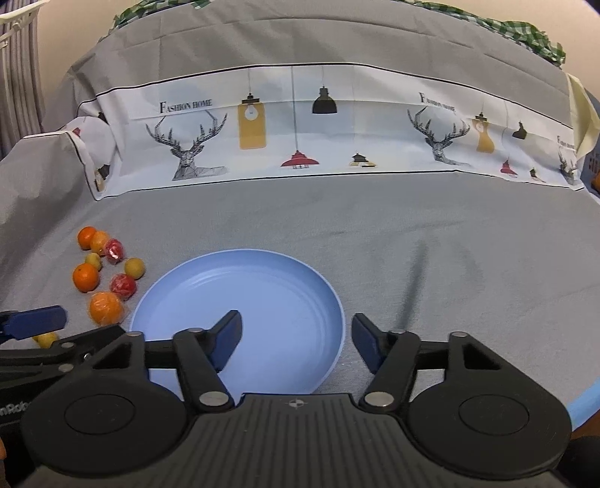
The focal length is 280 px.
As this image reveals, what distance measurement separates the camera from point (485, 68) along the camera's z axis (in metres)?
0.529

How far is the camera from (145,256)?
1.144 ft

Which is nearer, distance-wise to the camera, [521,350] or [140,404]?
[140,404]

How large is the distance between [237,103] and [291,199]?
0.299 meters

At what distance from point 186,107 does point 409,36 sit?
1.886 ft

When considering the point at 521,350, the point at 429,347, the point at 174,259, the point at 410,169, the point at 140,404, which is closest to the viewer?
the point at 140,404

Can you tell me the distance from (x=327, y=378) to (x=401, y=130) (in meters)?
0.604

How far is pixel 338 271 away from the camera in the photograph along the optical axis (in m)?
0.327

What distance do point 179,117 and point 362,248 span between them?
1.691 feet

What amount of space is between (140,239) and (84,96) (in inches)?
21.01

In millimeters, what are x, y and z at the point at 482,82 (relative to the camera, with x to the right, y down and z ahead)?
(513, -471, 545)

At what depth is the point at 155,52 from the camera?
0.486m

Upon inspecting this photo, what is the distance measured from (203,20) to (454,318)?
76.2 centimetres

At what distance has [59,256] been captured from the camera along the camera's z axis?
13.34 inches

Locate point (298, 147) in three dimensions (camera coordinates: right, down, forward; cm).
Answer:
(0.1, -23.8, 61.3)

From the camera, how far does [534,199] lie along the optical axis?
512 mm

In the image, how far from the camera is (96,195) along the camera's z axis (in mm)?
494

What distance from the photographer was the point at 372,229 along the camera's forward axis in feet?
1.296

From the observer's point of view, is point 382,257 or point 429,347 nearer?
point 429,347

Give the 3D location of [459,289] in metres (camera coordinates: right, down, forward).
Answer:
(0.192, 0.045, 0.294)

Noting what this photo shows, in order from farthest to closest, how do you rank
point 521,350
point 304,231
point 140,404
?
1. point 304,231
2. point 521,350
3. point 140,404

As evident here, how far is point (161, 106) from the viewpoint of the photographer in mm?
541

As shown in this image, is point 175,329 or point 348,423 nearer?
point 348,423
